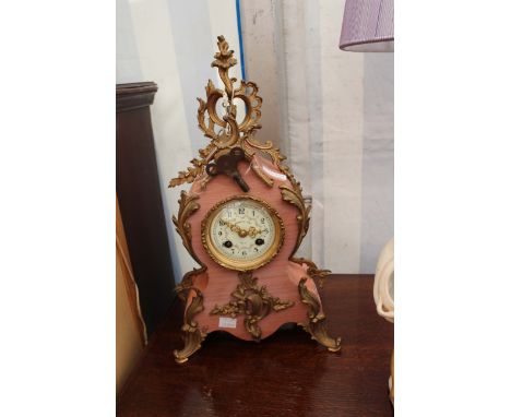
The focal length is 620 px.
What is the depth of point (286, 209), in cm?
79.0
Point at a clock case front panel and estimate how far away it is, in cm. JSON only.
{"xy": [268, 274], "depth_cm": 82.5}
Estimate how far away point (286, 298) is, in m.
0.83
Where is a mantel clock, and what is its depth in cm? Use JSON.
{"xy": [244, 228], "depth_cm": 80.2}
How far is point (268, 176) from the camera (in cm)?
78.4
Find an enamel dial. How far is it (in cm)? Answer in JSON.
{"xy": [242, 233], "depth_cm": 80.2}
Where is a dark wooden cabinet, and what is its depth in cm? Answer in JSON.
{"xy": [142, 202], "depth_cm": 98.3}
